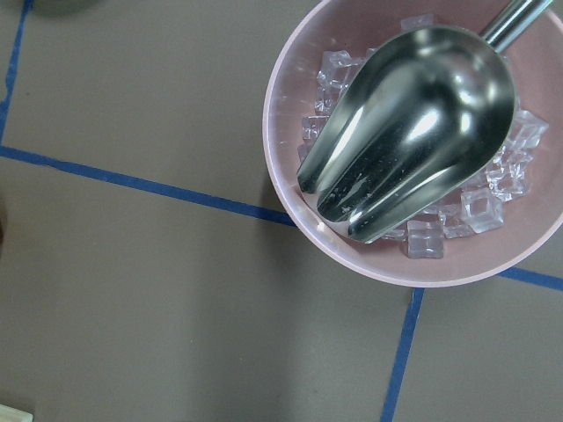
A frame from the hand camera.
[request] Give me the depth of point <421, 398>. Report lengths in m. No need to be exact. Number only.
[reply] 0.34
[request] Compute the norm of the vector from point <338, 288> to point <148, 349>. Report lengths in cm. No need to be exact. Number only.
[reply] 18
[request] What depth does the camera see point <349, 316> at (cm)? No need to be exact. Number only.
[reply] 35
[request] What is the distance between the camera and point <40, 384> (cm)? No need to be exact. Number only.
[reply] 37
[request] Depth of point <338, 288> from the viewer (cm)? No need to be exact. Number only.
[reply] 35
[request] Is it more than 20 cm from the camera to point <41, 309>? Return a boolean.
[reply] True
